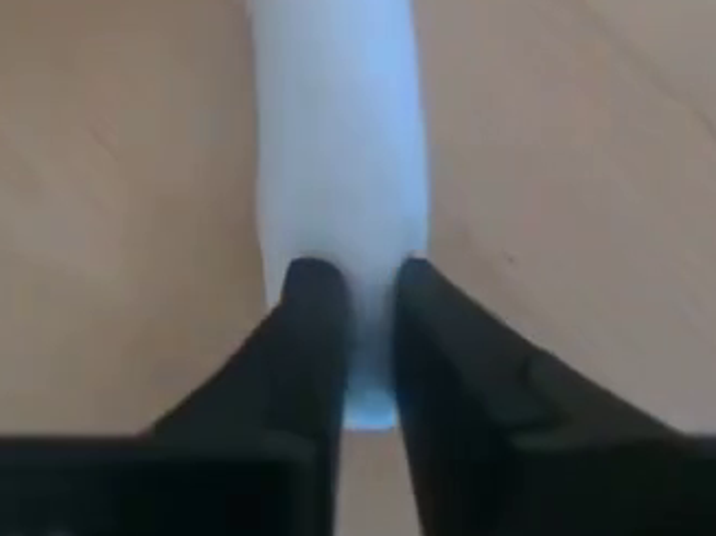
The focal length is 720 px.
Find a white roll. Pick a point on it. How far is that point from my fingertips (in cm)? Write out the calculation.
Where the fingertips would meet: pixel (363, 310), depth ≈ 10.9 cm
White roll: pixel (342, 162), depth ≈ 11.4 cm
Forward = object depth - fingertip depth = 11.4 - 10.9 = 0.5 cm
Right of the fingertips ≈ -0.3 cm
Down from the fingertips ≈ -2.3 cm
Distance = √(forward² + right² + down²) = √(0.5² + (-0.3)² + (-2.3)²) = 2.4 cm
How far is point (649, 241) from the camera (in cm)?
12.6
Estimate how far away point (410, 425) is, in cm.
8.8
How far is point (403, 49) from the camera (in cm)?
12.3
